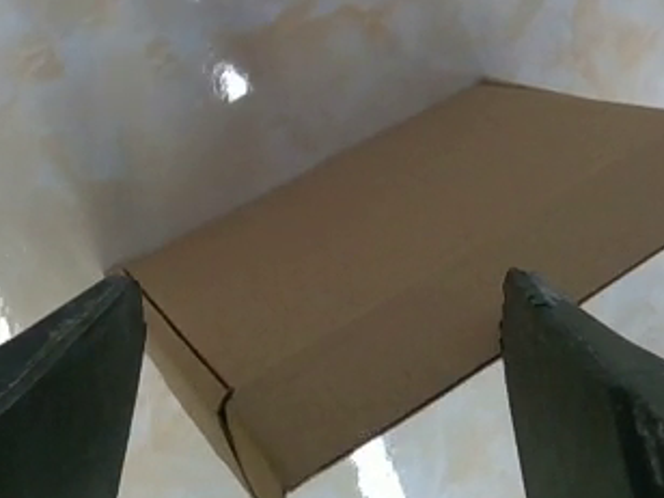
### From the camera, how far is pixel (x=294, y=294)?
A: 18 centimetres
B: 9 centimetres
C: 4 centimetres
A

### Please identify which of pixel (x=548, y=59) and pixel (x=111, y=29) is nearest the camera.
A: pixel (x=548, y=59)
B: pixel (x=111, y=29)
B

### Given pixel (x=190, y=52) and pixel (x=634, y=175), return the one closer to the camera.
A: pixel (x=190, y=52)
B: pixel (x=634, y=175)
B

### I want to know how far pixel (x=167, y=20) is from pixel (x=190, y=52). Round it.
1 centimetre

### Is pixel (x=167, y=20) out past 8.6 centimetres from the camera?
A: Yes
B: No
A

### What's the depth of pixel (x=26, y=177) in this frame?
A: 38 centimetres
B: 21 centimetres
B

